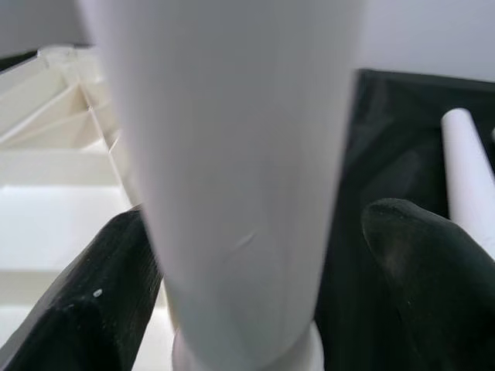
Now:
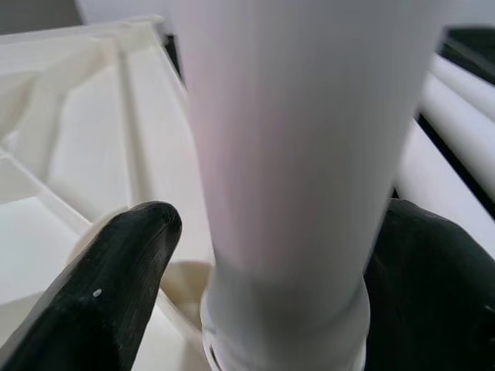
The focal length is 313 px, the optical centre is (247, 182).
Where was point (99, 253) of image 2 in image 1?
on the gripper
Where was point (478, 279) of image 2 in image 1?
on the gripper
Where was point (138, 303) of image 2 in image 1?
on the gripper
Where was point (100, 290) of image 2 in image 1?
on the gripper
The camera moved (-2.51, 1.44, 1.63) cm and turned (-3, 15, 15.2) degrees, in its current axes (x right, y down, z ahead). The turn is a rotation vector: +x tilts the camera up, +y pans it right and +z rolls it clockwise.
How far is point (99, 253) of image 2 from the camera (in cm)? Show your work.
Match in image 1: it moves with the camera, so can't triangulate
Depth by eye: about 6.4 cm
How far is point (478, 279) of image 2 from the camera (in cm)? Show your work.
Match in image 1: it moves with the camera, so can't triangulate
Depth by eye: about 5.6 cm
